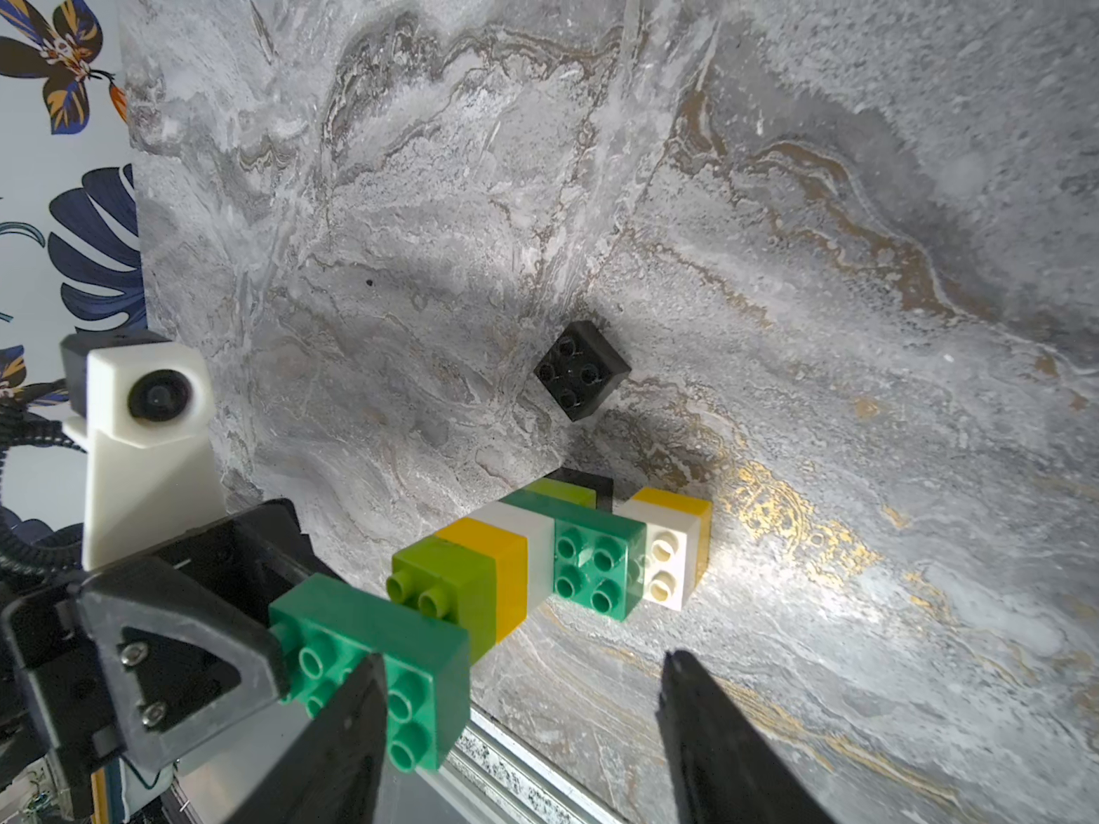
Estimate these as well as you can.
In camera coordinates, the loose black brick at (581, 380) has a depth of 21.4 cm.
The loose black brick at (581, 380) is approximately 3.5 cm in width.
